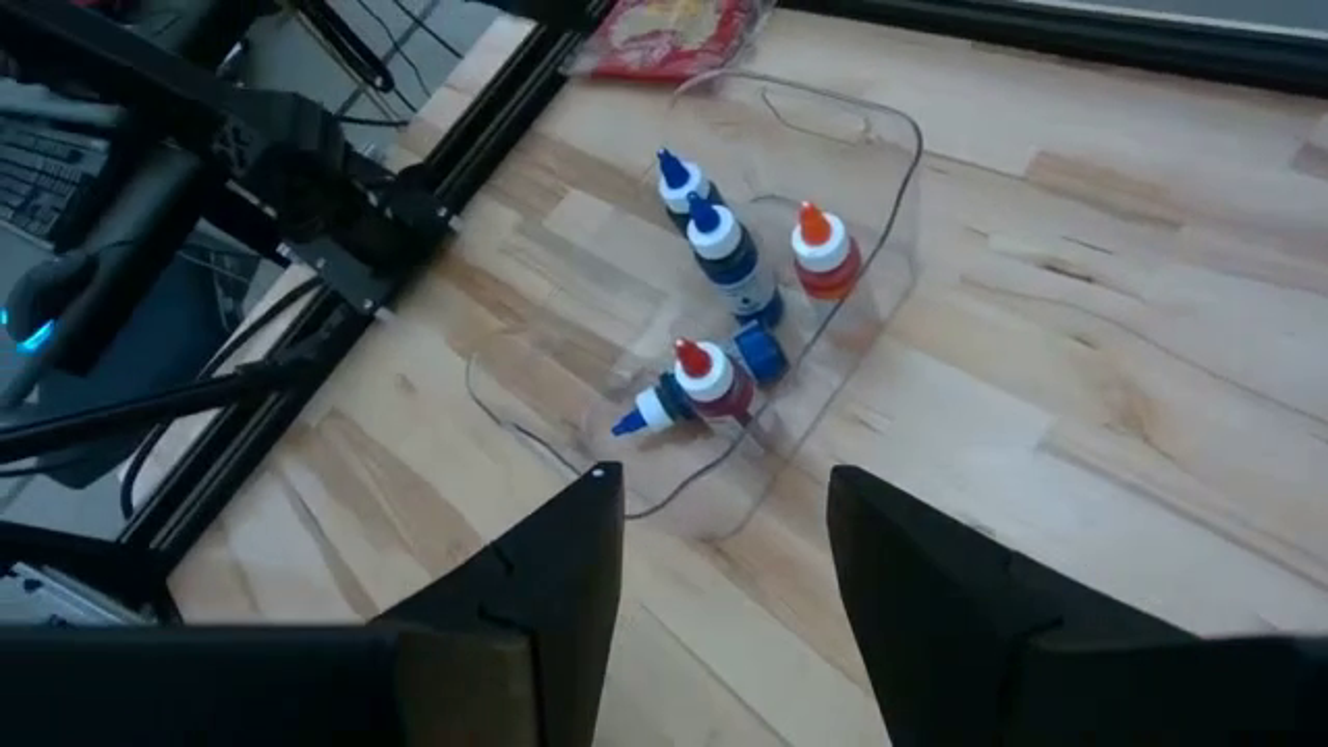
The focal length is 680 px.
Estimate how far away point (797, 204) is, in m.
0.485
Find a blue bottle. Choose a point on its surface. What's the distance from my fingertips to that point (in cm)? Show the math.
Where the fingertips would meet: at (731, 491), depth ≈ 10.9 cm
Blue bottle: at (735, 270), depth ≈ 39.3 cm
Forward = object depth − fingertip depth = 39.3 − 10.9 = 28.4 cm
Right of the fingertips ≈ 3.0 cm
Down from the fingertips ≈ -8.0 cm
Distance = √(forward² + right² + down²) = √(28.4² + 3.0² + (-8.0)²) = 29.7 cm
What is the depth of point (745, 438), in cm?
37.2
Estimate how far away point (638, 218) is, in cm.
54.6
